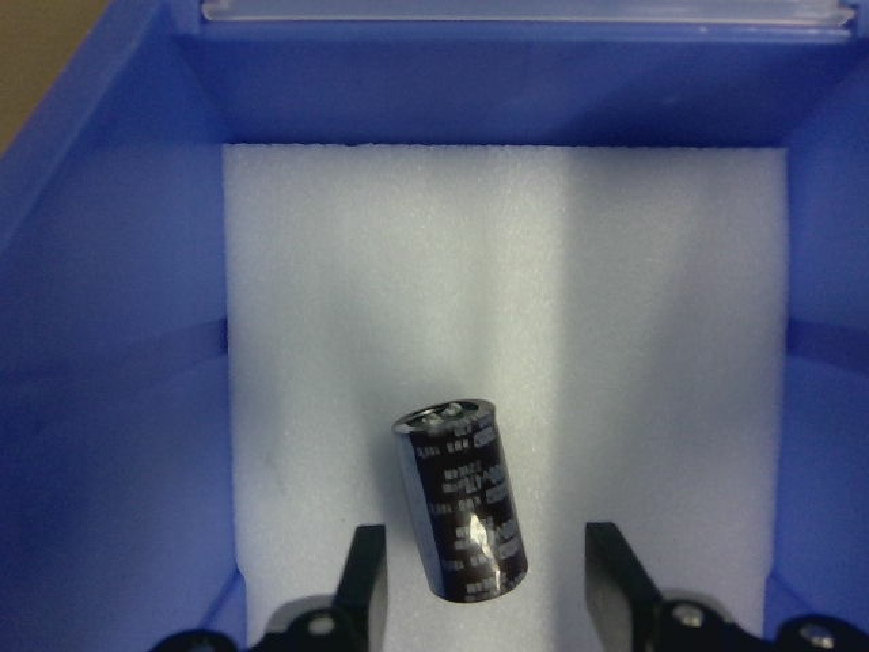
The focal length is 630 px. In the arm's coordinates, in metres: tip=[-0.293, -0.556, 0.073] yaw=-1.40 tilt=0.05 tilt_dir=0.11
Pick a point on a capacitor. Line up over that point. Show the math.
Capacitor: pixel (451, 454)
Spot straight below the gripper: (481, 536)
Gap right in the picture: about -0.008 m
Gap up in the picture: about 0.024 m
Picture right, in the arm's axes = (cos(yaw), sin(yaw)) = (cos(-1.40), sin(-1.40)) = (0.170, -0.985)
Picture up, in the arm's axes = (-sin(yaw), cos(yaw)) = (0.985, 0.170)
Move = gap right * picture right + gap up * picture up = -0.008 * (0.170, -0.985) + 0.024 * (0.985, 0.170) = (0.022, 0.012) m
Target = tip + move = (-0.293, -0.556) + (0.022, 0.012) = (-0.271, -0.544) m
Length of the move = sqrt(0.022^2 + 0.012^2) = 0.025 m
Lined up before the move (within 0.02 m)? 0.025 >= 0.02, so no
